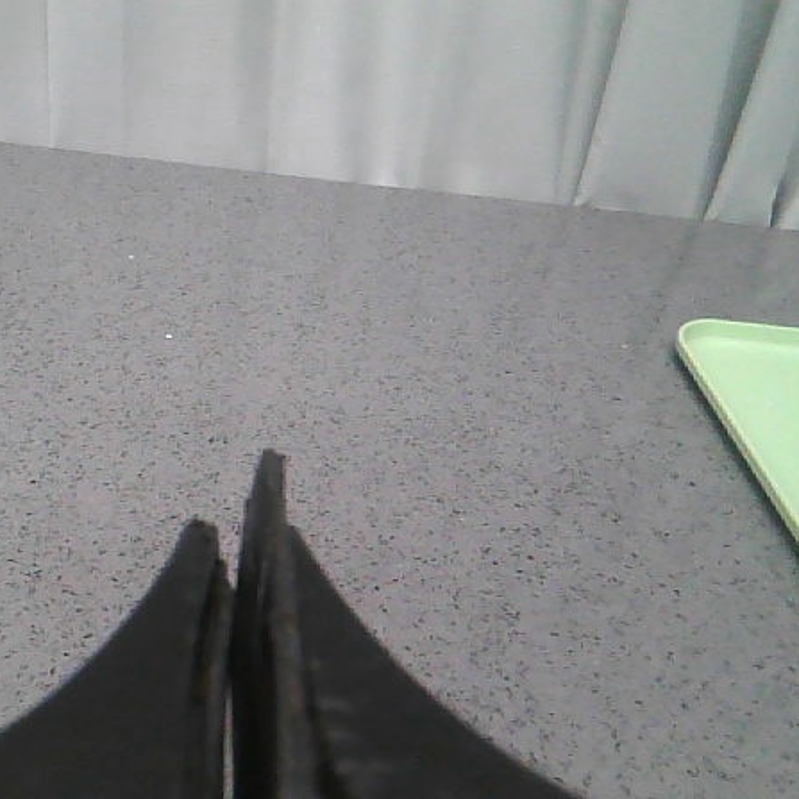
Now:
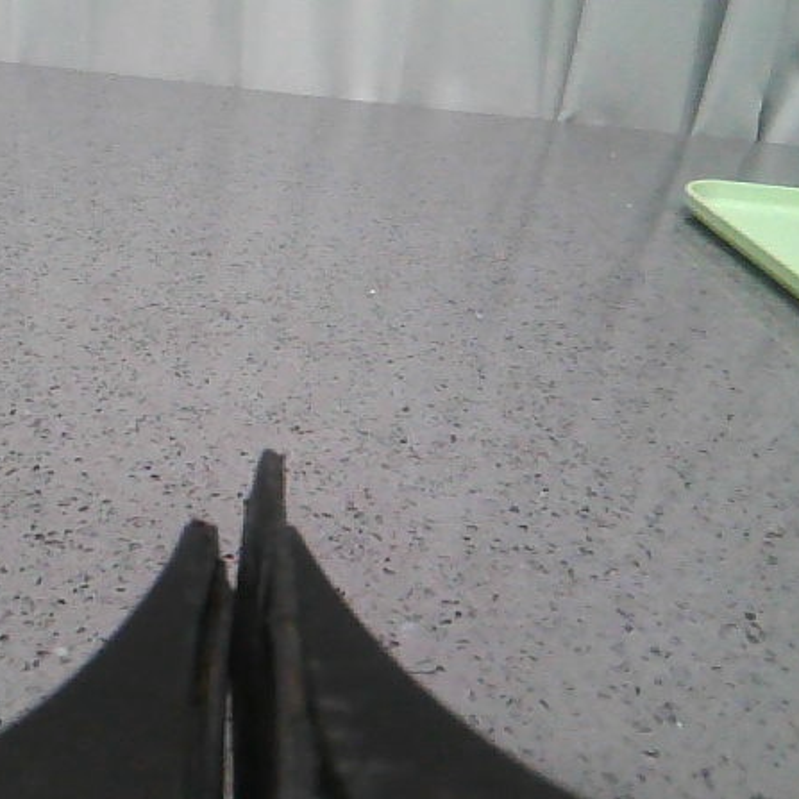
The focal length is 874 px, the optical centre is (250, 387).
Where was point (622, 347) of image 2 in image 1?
[586, 558]
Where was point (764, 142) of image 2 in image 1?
[777, 228]
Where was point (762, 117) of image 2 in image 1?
[776, 203]
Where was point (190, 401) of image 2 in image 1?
hidden
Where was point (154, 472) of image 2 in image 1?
hidden
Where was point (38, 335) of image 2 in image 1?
[72, 562]
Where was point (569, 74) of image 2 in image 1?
[585, 162]
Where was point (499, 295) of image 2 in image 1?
[483, 486]
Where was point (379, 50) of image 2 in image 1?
[400, 138]
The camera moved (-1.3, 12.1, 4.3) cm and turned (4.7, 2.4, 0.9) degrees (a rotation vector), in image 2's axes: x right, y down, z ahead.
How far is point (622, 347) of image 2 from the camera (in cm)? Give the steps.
Match in image 1: (586, 558)
Lens distortion: small
Corrected for the turn = (586, 558) rotated by (-4.7, -2.4, -0.9) degrees = (554, 626)
Shift in y = 626 - 347 = 279 px
Pixels from centre = 626 - 387 = 239 px
Depth = (focal length × move down - pixels from centre × move ahead) / shift = (874 × 12.1 - 239 × 4.3) / 279 = (10575.4 - 1027.7) / 279 = 9547.7 / 279 = 34.2 cm
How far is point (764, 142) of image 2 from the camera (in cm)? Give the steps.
Match in image 1: (777, 228)
Lens distortion: small
Corrected for the turn = (777, 228) rotated by (-4.7, -2.4, -0.9) degrees = (721, 296)
Shift in y = 296 - 142 = 154 px
Pixels from centre = 296 - 387 = -91 px
Depth = (focal length × move down - pixels from centre × move ahead) / shift = (874 × 12.1 - (-91) × 4.3) / 154 = (10575.4 - (-391.3)) / 154 = 10966.7 / 154 = 71.2 cm
